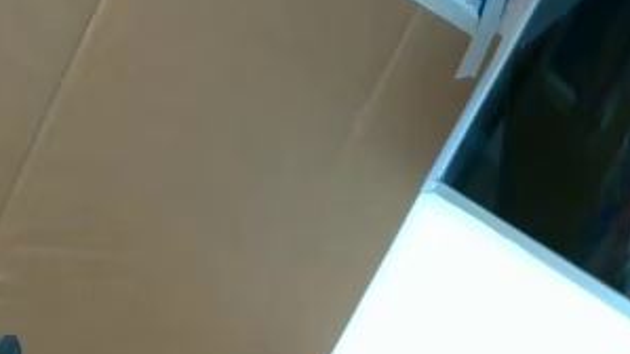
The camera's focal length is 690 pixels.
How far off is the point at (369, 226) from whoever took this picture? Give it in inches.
35.7 inches.

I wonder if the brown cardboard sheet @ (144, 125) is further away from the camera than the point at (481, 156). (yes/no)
No.

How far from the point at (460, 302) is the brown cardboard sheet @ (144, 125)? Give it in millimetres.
550 millimetres.

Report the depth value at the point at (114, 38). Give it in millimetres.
509 millimetres.

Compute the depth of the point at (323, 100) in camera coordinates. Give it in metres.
0.713 metres.

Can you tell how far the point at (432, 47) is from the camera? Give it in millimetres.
806 millimetres.

